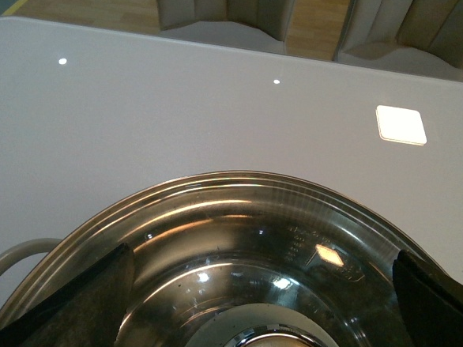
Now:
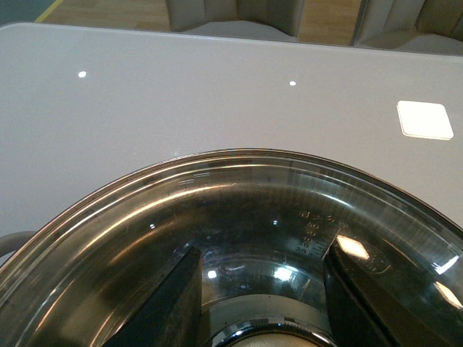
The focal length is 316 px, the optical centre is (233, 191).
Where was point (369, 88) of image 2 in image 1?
[349, 102]
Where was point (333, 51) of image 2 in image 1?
[318, 65]
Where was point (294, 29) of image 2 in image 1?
[282, 34]
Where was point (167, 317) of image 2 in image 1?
on the gripper
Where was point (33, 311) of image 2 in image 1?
hidden
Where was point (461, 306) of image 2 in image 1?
hidden
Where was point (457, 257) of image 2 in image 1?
hidden
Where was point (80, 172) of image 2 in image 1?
[71, 172]
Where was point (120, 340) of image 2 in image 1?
on the gripper
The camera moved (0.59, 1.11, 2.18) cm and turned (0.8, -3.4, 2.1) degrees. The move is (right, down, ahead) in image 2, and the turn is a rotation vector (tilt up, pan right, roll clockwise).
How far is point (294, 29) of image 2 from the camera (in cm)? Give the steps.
Match in image 1: (282, 34)
Lens distortion: small
Without the rotation = (282, 34) rotated by (-0.8, 3.4, -2.1) degrees = (295, 36)
Parallax in y = 36 - 29 = 7 px, too small to triangulate
Estimated depth ≈ 105.5 cm
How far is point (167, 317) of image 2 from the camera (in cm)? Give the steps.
Match in image 1: it moves with the camera, so can't triangulate
Estimated depth ≈ 6.8 cm
